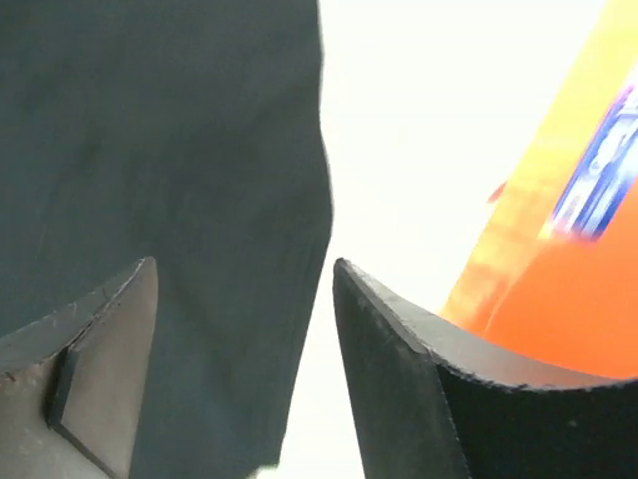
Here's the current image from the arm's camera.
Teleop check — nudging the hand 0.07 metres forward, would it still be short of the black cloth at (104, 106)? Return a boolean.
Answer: True
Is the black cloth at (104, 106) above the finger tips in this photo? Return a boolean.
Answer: True
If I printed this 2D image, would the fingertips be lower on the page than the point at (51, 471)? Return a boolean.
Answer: False
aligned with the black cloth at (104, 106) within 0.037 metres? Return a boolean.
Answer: False
